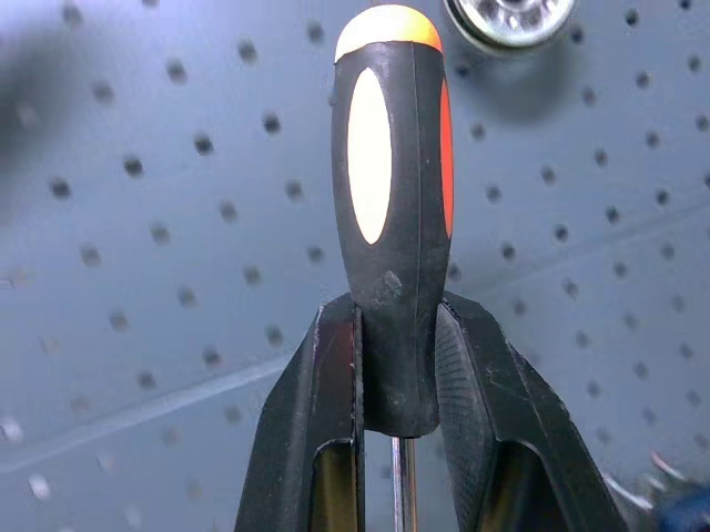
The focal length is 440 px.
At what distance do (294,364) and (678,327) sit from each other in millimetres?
218

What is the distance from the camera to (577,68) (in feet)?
0.600

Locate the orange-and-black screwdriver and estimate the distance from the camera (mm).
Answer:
(393, 212), 83 mm

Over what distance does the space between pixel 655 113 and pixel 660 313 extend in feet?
0.308

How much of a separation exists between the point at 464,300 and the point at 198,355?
0.126 meters

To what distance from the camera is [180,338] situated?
6.87 inches

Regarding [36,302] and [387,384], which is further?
[36,302]

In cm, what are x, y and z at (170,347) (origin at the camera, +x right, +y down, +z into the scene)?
(-7.3, 3.2, 17.4)

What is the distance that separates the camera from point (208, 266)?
17.2cm

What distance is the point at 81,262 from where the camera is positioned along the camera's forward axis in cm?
16.3

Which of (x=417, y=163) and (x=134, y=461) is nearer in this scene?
(x=417, y=163)

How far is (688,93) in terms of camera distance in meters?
0.194

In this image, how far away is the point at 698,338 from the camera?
21.5 centimetres

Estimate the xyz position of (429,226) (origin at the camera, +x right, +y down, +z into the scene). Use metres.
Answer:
(0.015, -0.008, 0.084)

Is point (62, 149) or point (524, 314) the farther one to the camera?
point (524, 314)

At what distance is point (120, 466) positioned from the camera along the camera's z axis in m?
0.178

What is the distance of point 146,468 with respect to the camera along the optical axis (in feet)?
0.589

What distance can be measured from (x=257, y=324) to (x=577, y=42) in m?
0.178
